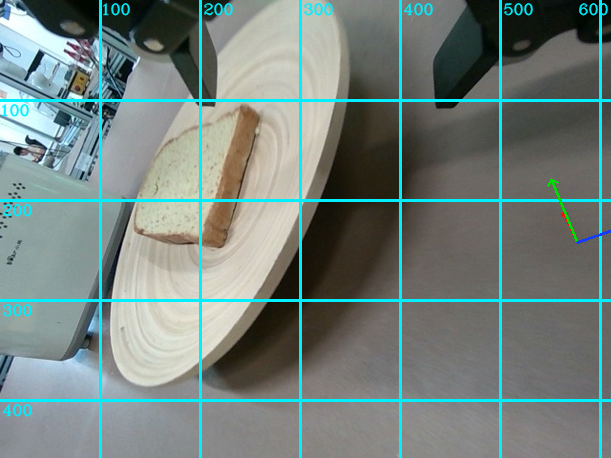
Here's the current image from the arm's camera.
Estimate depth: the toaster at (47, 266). Roughly 47.3 cm.
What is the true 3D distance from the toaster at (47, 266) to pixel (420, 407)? It's about 50.1 cm.
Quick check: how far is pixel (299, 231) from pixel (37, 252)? It's about 45.2 cm.
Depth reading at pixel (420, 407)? The camera is 14.0 cm from pixel (420, 407).
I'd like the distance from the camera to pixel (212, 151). About 30.6 cm.
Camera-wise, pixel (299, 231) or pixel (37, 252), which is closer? It's pixel (299, 231).
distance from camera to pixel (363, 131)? I'd say 22.3 cm.
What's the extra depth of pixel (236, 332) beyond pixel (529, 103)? It's 2.9 cm farther away.
